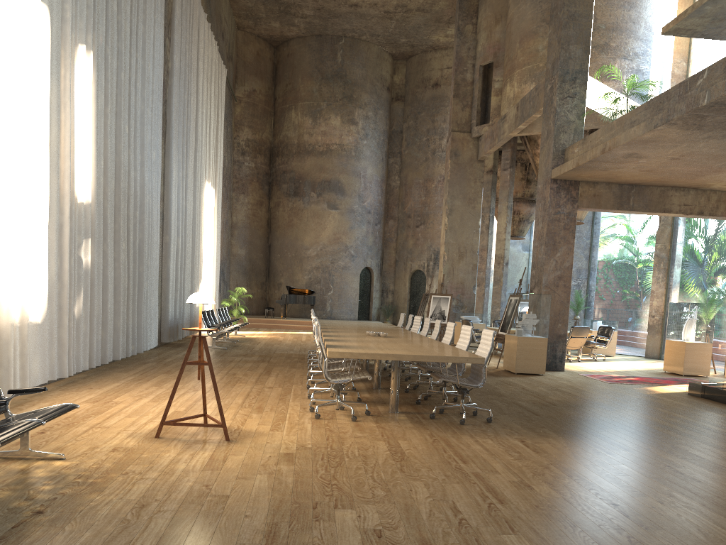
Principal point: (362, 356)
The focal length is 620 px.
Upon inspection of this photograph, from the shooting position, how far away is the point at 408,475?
4.68 m

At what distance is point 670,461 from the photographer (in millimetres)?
5519

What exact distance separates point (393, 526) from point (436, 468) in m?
1.35

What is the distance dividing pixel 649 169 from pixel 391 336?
5934mm

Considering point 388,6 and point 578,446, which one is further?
point 388,6

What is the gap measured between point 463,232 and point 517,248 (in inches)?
378

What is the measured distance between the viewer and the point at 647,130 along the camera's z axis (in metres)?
8.87

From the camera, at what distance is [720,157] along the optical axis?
10067 mm

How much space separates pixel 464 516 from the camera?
151 inches

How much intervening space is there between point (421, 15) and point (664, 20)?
966 cm

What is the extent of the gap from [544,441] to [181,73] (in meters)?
12.3

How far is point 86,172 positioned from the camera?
337 inches

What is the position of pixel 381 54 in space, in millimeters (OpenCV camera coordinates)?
(773, -12442, 25647)

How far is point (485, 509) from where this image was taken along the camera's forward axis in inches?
157

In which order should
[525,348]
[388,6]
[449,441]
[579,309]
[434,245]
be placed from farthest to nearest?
[434,245], [388,6], [579,309], [525,348], [449,441]

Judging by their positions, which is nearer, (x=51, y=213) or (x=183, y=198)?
(x=51, y=213)

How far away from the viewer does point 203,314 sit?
46.3 ft

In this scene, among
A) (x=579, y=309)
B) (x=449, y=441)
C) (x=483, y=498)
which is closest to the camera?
(x=483, y=498)

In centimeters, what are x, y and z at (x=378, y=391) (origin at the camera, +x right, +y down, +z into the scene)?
(22, 49, 882)

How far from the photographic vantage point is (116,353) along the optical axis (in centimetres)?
1018

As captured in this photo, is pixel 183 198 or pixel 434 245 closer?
pixel 183 198

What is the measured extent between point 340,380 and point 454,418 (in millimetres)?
1425

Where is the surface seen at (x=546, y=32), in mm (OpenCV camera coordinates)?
(4556, -8061, 15490)
